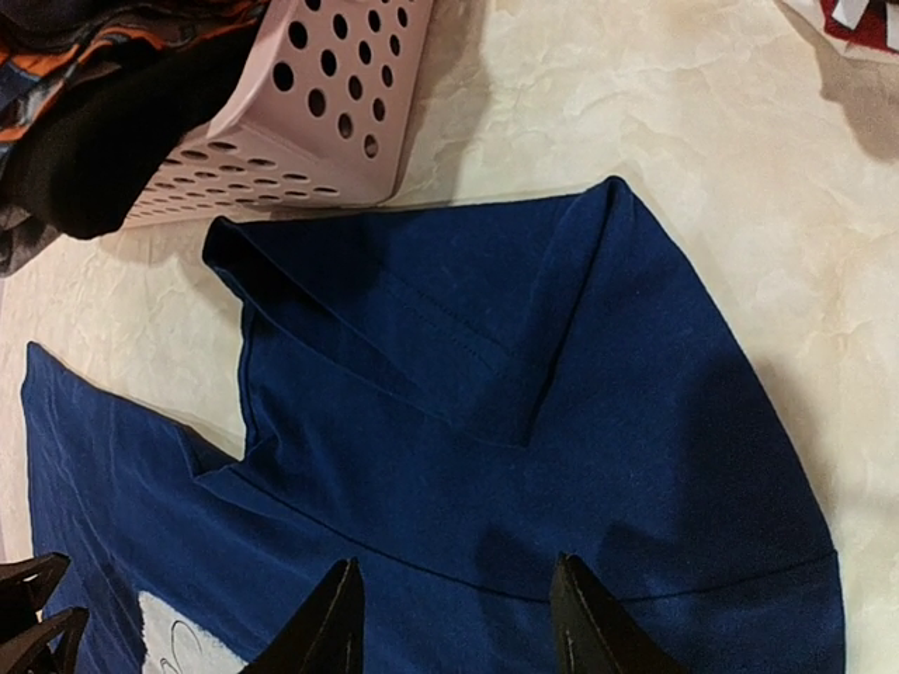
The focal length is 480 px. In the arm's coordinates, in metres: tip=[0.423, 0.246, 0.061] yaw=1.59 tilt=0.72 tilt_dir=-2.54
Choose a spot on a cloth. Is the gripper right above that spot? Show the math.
Cloth: pixel (173, 34)
Where the gripper would land: (526, 529)
Offset right in the image ≈ -0.053 m
Offset up in the image ≈ 0.128 m
Image right, in the arm's axes = (cos(yaw), sin(yaw)) = (cos(1.59), sin(1.59)) = (-0.019, 1.000)
Image up, in the arm's axes = (-sin(yaw), cos(yaw)) = (-1.000, -0.019)
Move = offset right * image right + offset up * image up = -0.053 * (-0.019, 1.000) + 0.128 * (-1.000, -0.019) = (-0.127, -0.055) m
Goal = tip + move = (0.423, 0.246) + (-0.127, -0.055) = (0.296, 0.191) m
Length of the move = sqrt((-0.127)^2 + (-0.055)^2) = 0.138 m
Lined up (within 0.02 m)? 0.138 >= 0.02, so no
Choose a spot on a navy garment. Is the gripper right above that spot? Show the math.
Navy garment: pixel (488, 389)
Where the gripper would land: (526, 529)
Offset right in the image ≈ -0.009 m
Offset up in the image ≈ 0.042 m
Image right, in the arm's axes = (cos(yaw), sin(yaw)) = (cos(1.59), sin(1.59)) = (-0.019, 1.000)
Image up, in the arm's axes = (-sin(yaw), cos(yaw)) = (-1.000, -0.019)
Move = offset right * image right + offset up * image up = -0.009 * (-0.019, 1.000) + 0.042 * (-1.000, -0.019) = (-0.042, -0.010) m
Goal = tip + move = (0.423, 0.246) + (-0.042, -0.010) = (0.381, 0.236) m
Length of the move = sqrt((-0.042)^2 + (-0.010)^2) = 0.043 m
Lined up (within 0.02 m)? 0.043 >= 0.02, so no
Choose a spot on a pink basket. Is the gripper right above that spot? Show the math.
Pink basket: pixel (306, 134)
Where the gripper would land: (526, 529)
Offset right in the image ≈ -0.042 m
Offset up in the image ≈ 0.113 m
Image right, in the arm's axes = (cos(yaw), sin(yaw)) = (cos(1.59), sin(1.59)) = (-0.019, 1.000)
Image up, in the arm's axes = (-sin(yaw), cos(yaw)) = (-1.000, -0.019)
Move = offset right * image right + offset up * image up = -0.042 * (-0.019, 1.000) + 0.113 * (-1.000, -0.019) = (-0.112, -0.044) m
Goal = tip + move = (0.423, 0.246) + (-0.112, -0.044) = (0.311, 0.202) m
Length of the move = sqrt((-0.112)^2 + (-0.044)^2) = 0.120 m
Lined up (within 0.02 m)? 0.120 >= 0.02, so no
